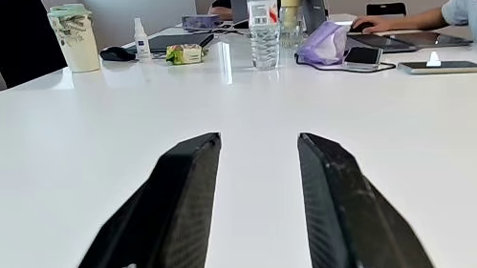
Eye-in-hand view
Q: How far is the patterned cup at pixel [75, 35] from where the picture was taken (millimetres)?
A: 664 mm
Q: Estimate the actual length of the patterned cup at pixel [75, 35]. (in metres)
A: 0.149 m
